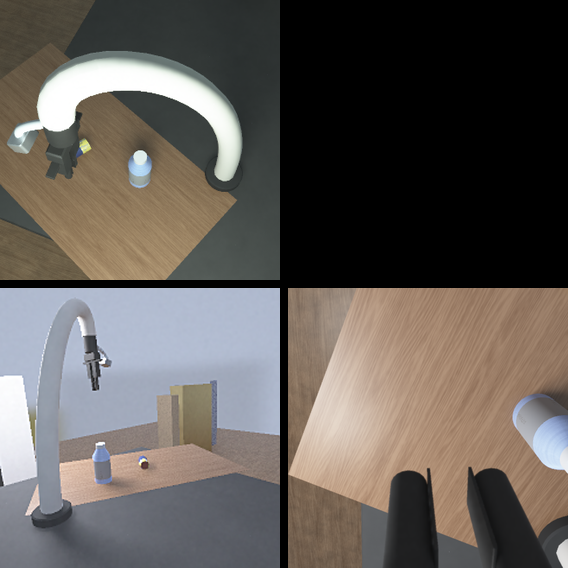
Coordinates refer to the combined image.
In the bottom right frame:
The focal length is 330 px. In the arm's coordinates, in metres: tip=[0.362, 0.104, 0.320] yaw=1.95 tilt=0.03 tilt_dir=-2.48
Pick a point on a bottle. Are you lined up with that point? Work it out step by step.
Bottle: pixel (555, 435)
Where the gripper would land: (423, 345)
Offset right in the image ≈ 0.119 m
Offset up in the image ≈ -0.072 m
Image right, in the arm's axes = (cos(yaw), sin(yaw)) = (cos(1.95), sin(1.95)) = (-0.370, 0.929)
Image up, in the arm's axes = (-sin(yaw), cos(yaw)) = (-0.929, -0.370)
Move = offset right × image right + offset up × image up = 0.119 × (-0.370, 0.929) + (-0.072) × (-0.929, -0.370) = (0.023, 0.137) m
Goal = tip + move = (0.362, 0.104) + (0.023, 0.137) = (0.385, 0.241) m
Length of the move = √(0.023² + 0.137²) = 0.139 m
Lined up (within 0.02 m)? 0.139 ≥ 0.02, so no
